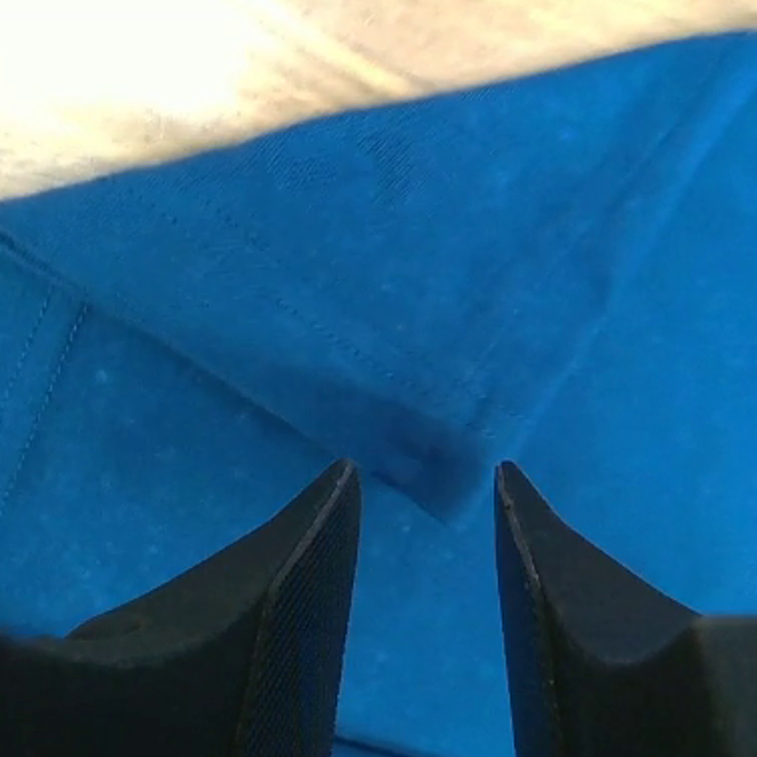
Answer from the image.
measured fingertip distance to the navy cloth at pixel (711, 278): 8.2 cm
